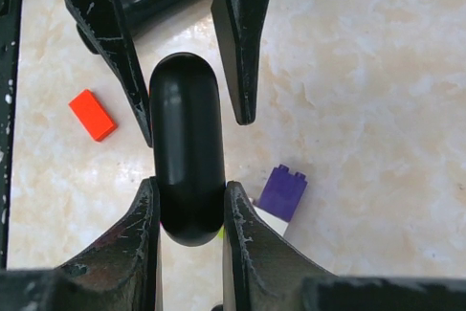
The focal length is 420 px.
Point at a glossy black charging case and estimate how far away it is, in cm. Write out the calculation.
Location: (187, 142)
Edges: (181, 52), (194, 246)
Span in the image = √((194 - 181)² + (246 - 52)²) = 194 px
Actual span ≈ 6.6 cm
Distance = focal length · actual span / span in the image = 420 · 6.6 / 194 = 14.3 cm
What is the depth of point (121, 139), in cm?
42.2
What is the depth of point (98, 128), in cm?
41.4
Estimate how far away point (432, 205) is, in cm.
36.6
